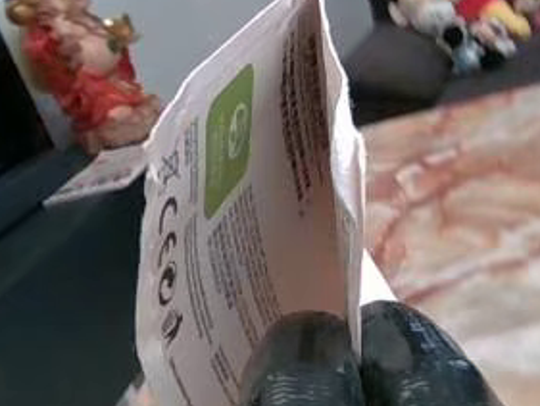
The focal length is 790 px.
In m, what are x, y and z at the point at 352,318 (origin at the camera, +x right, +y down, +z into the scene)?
(0.010, 0.013, 0.089)

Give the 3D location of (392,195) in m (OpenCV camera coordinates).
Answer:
(0.101, -0.006, 0.642)

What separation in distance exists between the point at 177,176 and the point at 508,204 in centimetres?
46.2

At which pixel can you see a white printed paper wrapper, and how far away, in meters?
(254, 193), 0.136 meters

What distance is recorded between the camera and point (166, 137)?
132mm

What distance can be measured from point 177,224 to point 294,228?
0.067 feet

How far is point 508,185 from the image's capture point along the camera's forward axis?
23.01 inches

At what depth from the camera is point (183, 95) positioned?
133 mm

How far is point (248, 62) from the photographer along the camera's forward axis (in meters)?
0.133

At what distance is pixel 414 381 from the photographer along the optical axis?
0.073 meters

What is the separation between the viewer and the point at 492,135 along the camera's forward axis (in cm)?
69.7

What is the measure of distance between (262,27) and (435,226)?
0.447 metres

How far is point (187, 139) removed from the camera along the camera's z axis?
5.21 inches

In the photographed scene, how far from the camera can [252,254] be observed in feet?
0.451
